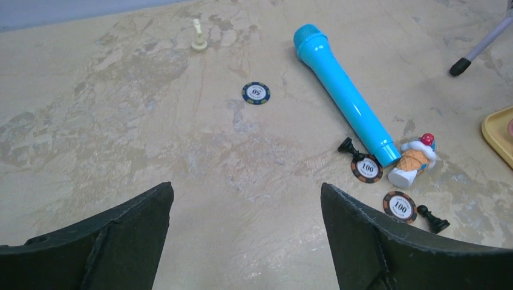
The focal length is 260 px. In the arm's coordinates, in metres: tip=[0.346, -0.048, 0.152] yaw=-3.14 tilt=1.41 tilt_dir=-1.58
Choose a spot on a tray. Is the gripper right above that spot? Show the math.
Tray: at (496, 123)
Going straight down, the gripper lands at: (242, 243)
Offset right in the image ≈ 0.370 m
Offset up in the image ≈ 0.177 m
Image right, in the arm's axes = (cos(yaw), sin(yaw)) = (cos(-3.14), sin(-3.14)) = (-1.000, -0.002)
Image up, in the arm's axes = (-sin(yaw), cos(yaw)) = (0.002, -1.000)
Move = offset right × image right + offset up × image up = 0.370 × (-1.000, -0.002) + 0.177 × (0.002, -1.000) = (-0.370, -0.178) m
Goal = tip + move = (0.346, -0.048) + (-0.370, -0.178) = (-0.024, -0.226) m
Length of the move = √((-0.370)² + (-0.178)²) = 0.411 m
Lined up (within 0.02 m)? 0.411 ≥ 0.02, so no
